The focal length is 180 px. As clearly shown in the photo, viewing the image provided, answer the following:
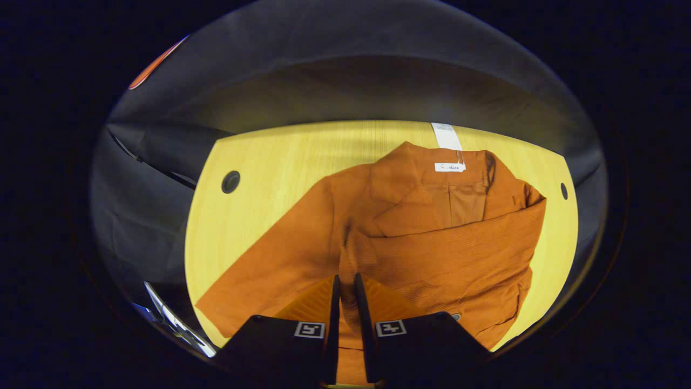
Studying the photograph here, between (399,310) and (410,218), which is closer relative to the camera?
(399,310)

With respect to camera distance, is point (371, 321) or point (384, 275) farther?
point (384, 275)

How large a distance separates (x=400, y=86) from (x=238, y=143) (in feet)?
1.278

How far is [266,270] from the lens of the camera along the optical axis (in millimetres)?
233

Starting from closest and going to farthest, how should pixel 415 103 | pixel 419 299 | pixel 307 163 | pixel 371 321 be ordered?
1. pixel 371 321
2. pixel 419 299
3. pixel 415 103
4. pixel 307 163

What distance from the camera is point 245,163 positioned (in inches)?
13.02

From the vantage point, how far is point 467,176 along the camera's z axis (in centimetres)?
24.8

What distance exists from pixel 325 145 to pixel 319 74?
15.9 cm

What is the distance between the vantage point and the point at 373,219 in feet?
0.796

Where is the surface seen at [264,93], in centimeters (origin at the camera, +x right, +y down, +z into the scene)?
(-12.7, -18.5, 19.9)

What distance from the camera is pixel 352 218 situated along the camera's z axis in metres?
0.247

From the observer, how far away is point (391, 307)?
81 mm

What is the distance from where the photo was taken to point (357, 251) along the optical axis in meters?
0.225

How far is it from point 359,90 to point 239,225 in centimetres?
33.9

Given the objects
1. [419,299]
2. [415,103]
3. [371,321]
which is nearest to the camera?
[371,321]

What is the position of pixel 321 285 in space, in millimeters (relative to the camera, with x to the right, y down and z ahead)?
(-19, 75, 115)

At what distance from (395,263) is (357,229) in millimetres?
76

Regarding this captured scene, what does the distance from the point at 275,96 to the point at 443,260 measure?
0.382 m

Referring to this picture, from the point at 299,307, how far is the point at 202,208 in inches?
16.09

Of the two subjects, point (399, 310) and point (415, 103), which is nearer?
point (399, 310)

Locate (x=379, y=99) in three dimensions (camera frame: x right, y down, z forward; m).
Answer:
(0.052, -0.180, 0.232)

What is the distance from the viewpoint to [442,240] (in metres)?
0.216

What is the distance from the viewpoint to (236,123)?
0.974 ft
